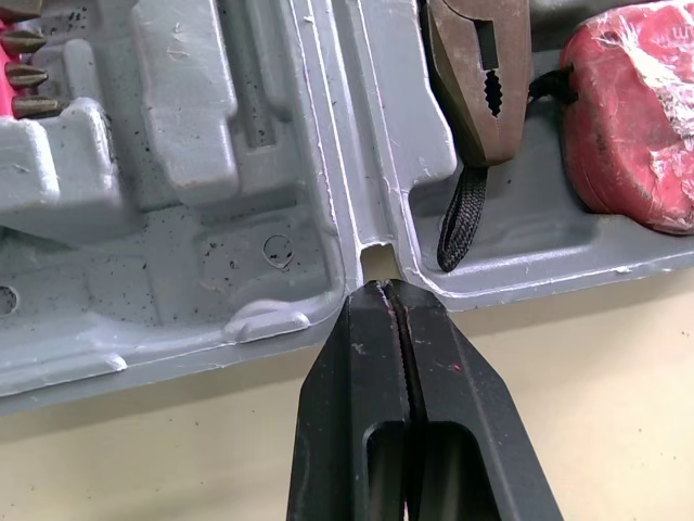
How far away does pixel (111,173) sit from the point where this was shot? The camera is 9.5 centimeters from pixel (111,173).
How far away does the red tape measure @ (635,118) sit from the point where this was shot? The camera is 9.9 centimeters from the red tape measure @ (635,118).
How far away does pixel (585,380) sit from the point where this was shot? The camera is 11.4 centimeters from pixel (585,380).
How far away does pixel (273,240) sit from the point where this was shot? The camera is 11.1 centimeters from pixel (273,240).
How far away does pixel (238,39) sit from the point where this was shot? The camera is 10.0 centimeters from pixel (238,39).
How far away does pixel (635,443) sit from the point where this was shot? The camera is 11.7 centimeters from pixel (635,443).
